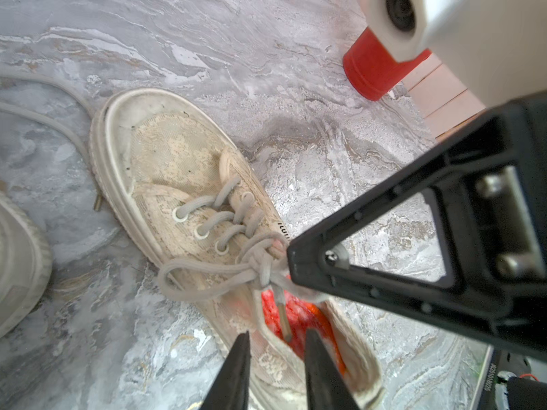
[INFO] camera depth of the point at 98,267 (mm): 153
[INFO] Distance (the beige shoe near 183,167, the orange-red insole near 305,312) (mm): 120
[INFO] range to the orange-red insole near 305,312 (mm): 145
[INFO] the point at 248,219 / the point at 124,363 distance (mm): 114
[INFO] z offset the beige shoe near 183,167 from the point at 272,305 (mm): 21
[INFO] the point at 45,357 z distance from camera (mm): 129
